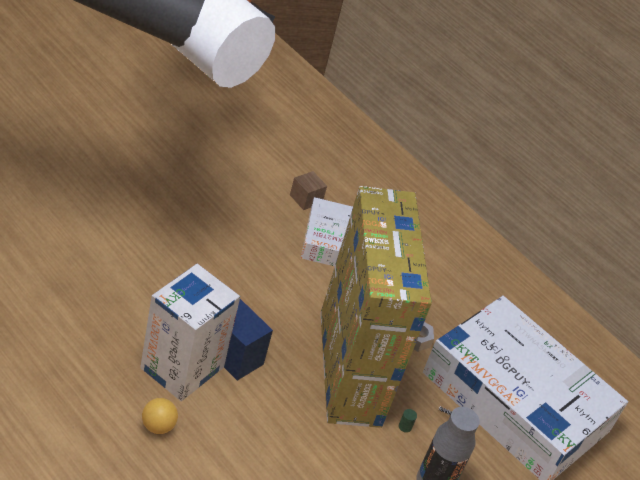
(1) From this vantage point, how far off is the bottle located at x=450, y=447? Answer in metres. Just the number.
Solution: 1.24
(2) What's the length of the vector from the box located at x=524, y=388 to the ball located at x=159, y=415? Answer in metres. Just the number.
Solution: 0.40
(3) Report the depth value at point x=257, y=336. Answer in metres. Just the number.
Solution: 1.32
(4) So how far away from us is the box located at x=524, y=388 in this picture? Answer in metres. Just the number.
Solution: 1.35
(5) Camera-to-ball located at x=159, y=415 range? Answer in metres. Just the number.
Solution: 1.26
